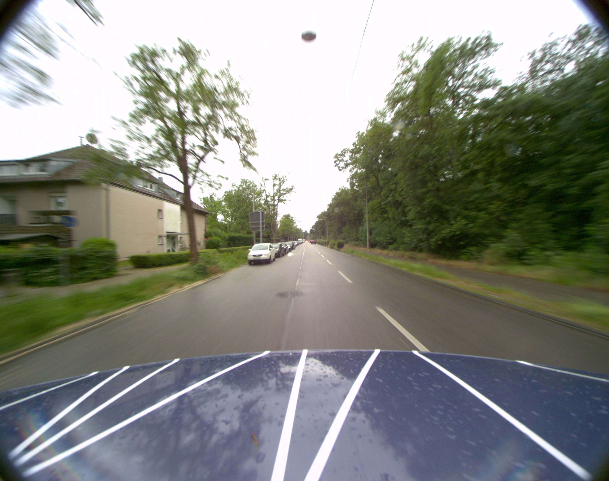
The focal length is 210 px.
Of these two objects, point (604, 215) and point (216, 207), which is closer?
point (604, 215)

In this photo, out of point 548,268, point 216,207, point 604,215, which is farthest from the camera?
point 216,207

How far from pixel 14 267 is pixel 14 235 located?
7.21m

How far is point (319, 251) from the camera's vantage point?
28495 mm

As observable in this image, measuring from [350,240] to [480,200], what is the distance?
4051 centimetres

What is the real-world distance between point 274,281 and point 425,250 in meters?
15.0

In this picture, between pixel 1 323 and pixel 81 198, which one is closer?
pixel 1 323

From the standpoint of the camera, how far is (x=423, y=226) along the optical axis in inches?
627

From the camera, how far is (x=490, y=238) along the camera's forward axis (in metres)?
13.7

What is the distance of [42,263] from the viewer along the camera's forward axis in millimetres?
8686

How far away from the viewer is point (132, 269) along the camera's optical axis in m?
12.8

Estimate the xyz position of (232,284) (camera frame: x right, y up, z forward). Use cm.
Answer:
(-300, -171, 880)

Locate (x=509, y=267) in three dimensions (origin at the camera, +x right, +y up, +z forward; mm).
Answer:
(10819, -1324, 11323)

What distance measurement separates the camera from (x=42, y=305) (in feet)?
16.3

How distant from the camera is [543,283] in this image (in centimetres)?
835

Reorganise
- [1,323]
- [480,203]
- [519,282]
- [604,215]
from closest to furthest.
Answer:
[1,323]
[519,282]
[604,215]
[480,203]

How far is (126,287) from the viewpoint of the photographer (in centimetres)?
756

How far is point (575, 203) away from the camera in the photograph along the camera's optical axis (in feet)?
37.1

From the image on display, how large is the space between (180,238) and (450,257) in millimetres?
26952

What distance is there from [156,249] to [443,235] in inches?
981

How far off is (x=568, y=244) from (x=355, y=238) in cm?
3935

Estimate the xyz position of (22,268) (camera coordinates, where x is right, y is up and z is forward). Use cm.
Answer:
(-1122, -101, 847)

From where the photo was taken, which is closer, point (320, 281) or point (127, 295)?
point (127, 295)
